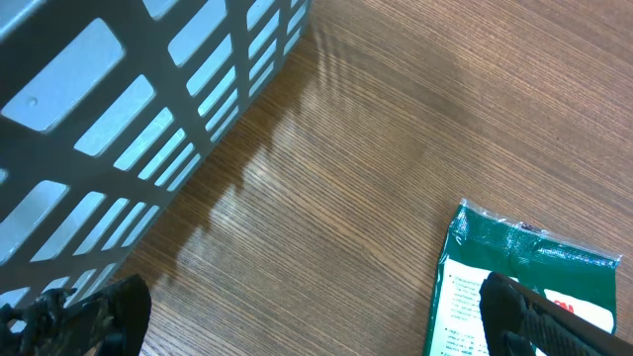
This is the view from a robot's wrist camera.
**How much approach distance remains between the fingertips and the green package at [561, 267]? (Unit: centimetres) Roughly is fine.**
Roughly 11 cm.

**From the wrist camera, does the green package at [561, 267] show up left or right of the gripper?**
Right.

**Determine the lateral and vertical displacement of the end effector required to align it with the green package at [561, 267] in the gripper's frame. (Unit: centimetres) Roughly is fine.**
18 cm right, 9 cm down.

